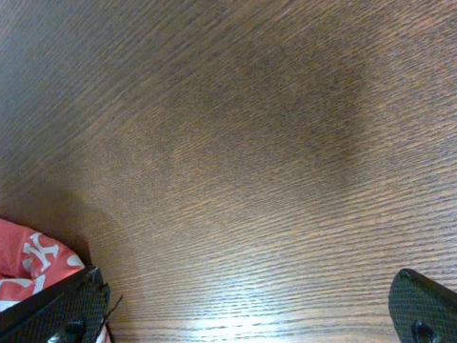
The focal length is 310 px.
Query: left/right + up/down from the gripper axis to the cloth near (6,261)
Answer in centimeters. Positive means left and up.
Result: +22.7, -12.5
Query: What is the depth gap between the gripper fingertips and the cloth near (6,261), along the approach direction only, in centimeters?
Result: 15.2
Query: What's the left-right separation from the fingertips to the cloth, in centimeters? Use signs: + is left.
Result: +22.7
